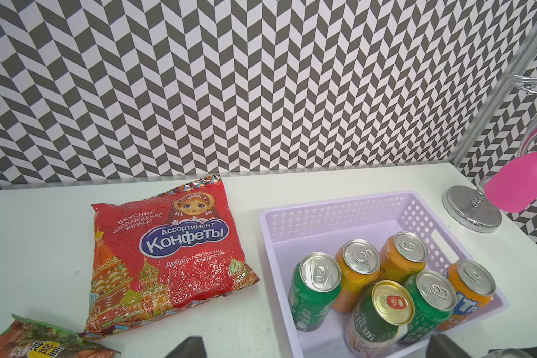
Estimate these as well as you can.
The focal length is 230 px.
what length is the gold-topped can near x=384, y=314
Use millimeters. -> 117
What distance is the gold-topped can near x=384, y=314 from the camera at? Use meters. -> 0.284
